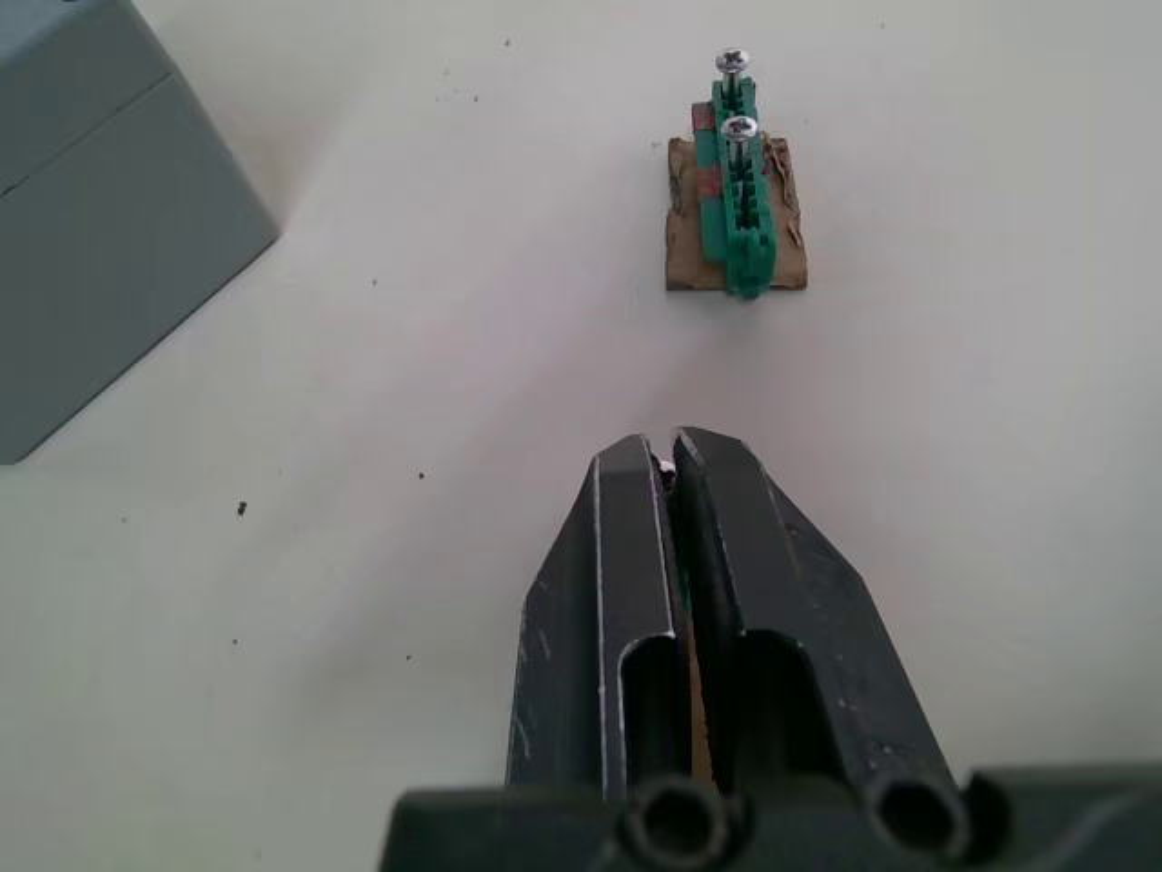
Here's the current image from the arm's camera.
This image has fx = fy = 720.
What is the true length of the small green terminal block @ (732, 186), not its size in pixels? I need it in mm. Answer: 45
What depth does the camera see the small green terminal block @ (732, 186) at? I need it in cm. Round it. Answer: 13
